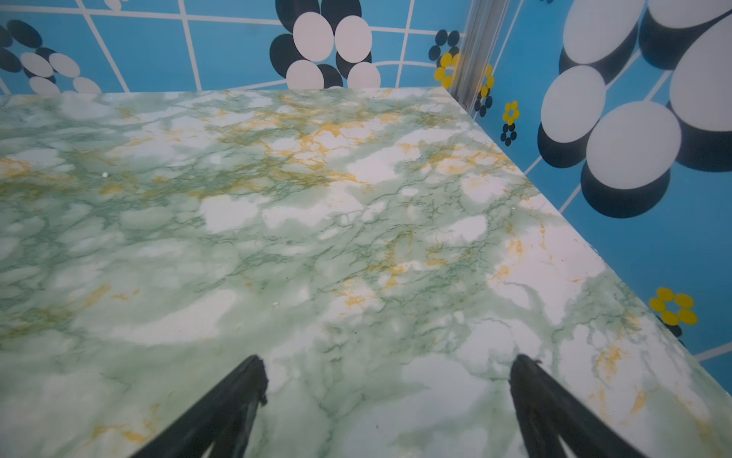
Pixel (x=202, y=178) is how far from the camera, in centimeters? 23.5
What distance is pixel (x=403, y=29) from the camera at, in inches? 15.0
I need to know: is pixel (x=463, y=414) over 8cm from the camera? Yep.
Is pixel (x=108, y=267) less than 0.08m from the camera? Nope.
